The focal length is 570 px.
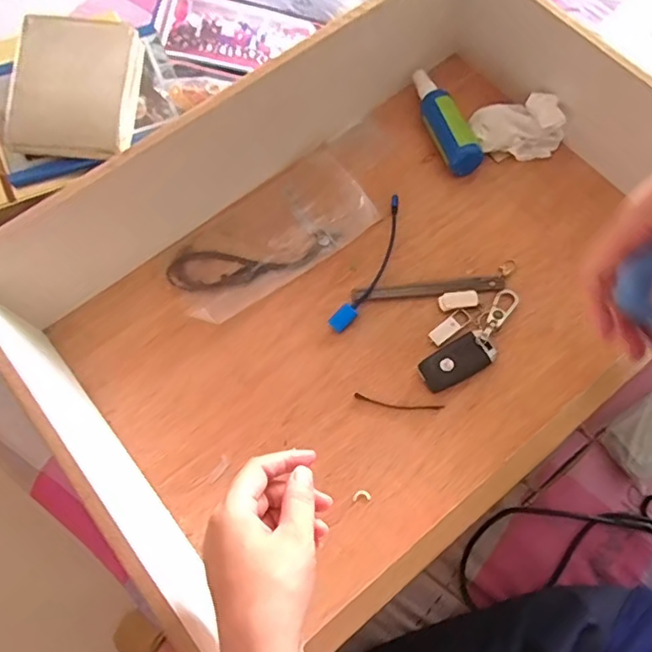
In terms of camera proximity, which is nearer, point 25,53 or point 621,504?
point 621,504

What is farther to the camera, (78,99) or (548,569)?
(78,99)

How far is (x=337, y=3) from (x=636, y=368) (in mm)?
596

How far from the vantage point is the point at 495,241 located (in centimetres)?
56.2

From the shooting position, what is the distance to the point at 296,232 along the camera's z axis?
0.592m

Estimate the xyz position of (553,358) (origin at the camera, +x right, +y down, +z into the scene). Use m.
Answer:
(0.211, 0.030, 0.507)

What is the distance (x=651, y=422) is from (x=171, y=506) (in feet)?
1.436

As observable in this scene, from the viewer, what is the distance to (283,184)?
2.041 feet

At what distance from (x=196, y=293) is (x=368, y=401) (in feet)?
0.670

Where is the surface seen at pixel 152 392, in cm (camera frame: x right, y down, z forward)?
(-16.1, 6.3, 54.8)

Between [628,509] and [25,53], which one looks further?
[25,53]

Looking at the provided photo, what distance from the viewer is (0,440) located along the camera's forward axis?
1.804 feet

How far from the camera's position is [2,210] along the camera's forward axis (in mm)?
578

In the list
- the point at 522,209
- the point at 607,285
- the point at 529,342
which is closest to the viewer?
the point at 607,285

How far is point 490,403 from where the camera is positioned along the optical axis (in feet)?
1.664

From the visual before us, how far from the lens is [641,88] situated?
0.490m

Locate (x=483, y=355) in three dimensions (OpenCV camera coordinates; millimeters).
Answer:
(142, 27, 499)

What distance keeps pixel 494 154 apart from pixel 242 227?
0.277 metres

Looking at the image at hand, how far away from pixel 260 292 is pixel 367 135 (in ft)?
0.724

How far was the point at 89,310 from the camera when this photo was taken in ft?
1.948

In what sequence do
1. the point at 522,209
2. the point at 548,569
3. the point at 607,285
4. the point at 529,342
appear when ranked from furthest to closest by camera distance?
the point at 522,209, the point at 529,342, the point at 548,569, the point at 607,285

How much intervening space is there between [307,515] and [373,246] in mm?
311

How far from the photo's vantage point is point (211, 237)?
1.984 ft
